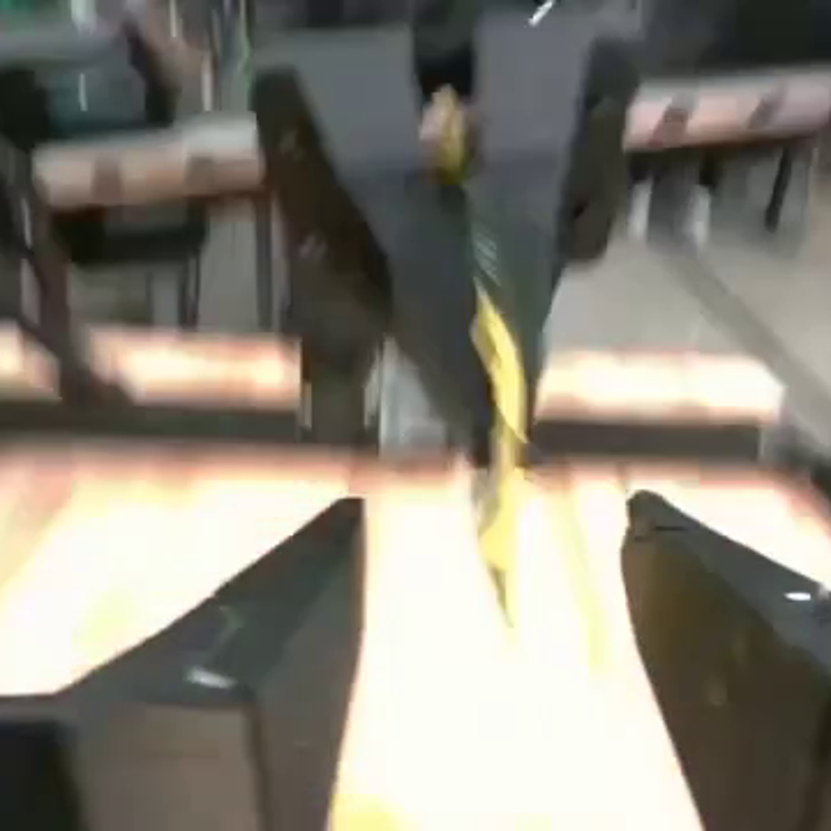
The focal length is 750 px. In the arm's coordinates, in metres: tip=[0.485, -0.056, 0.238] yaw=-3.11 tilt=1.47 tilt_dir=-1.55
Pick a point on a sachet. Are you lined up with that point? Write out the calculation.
Sachet: pixel (502, 388)
Where the gripper would land if lowered vertically: (509, 537)
Gap right in the picture ≈ -0.002 m
Gap up in the picture ≈ 0.011 m
Picture right, in the arm's axes = (cos(yaw), sin(yaw)) = (cos(-3.11), sin(-3.11)) = (-1.000, -0.032)
Picture up, in the arm's axes = (-sin(yaw), cos(yaw)) = (0.032, -1.000)
Move = gap right * picture right + gap up * picture up = -0.002 * (-1.000, -0.032) + 0.011 * (0.032, -1.000) = (0.002, -0.011) m
Goal = tip + move = (0.485, -0.056) + (0.002, -0.011) = (0.487, -0.067) m
Length of the move = sqrt(0.002^2 + (-0.011)^2) = 0.011 m
Lined up (within 0.02 m)? 0.011 < 0.02, so yes
